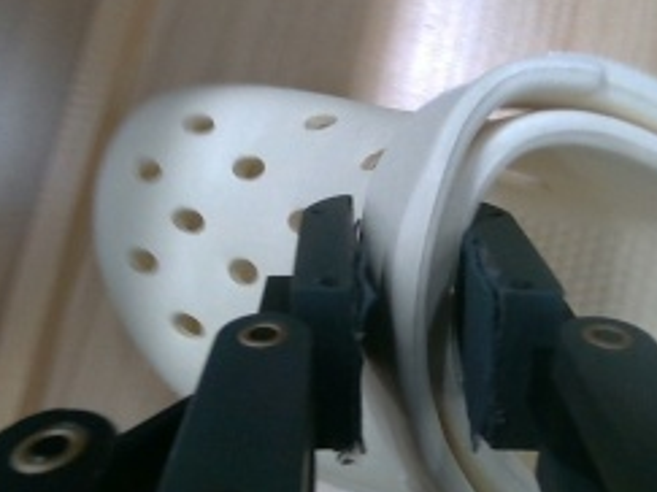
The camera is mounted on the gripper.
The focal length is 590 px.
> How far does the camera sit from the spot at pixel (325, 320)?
3.2 inches.
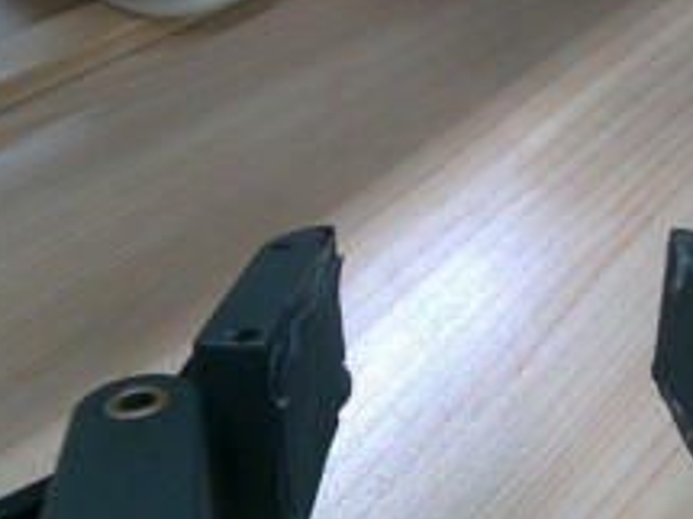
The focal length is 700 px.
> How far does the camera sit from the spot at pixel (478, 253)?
8.3 inches.
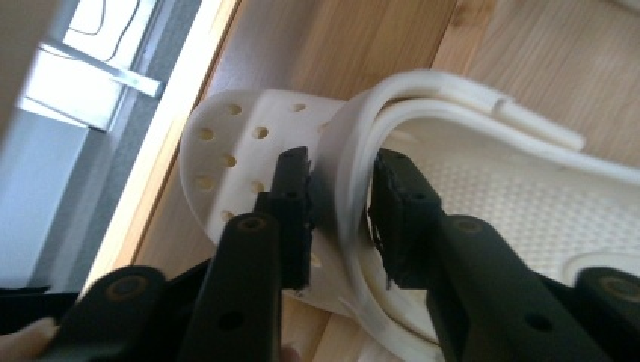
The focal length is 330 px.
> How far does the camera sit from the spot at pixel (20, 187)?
52.0 inches.
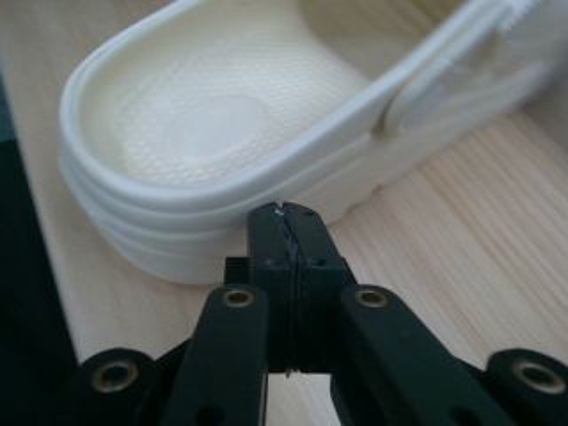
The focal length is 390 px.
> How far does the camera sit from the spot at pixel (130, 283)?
5.4 inches.
